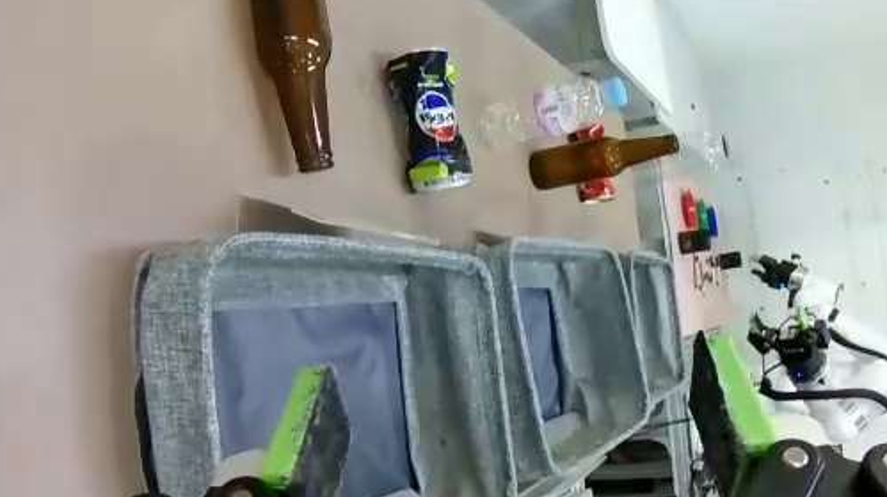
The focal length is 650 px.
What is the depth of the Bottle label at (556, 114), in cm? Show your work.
Real size: about 5.6 cm
Edges: (551, 85), (561, 136)
Size in pixels = sqrt((561 - 551)^2 + (136 - 85)^2) = 52 px
Depth = focal length * real size / size in pixels = 650 * 5.6 / 52 = 70.0 cm
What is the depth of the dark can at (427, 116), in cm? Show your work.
Real size: about 12.3 cm
Edges: (416, 52), (441, 188)
Size in pixels = sqrt((441 - 416)^2 + (188 - 52)^2) = 138 px
Depth = focal length * real size / size in pixels = 650 * 12.3 / 138 = 57.9 cm
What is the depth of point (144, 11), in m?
0.36
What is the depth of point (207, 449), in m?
0.27
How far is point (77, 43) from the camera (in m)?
0.31
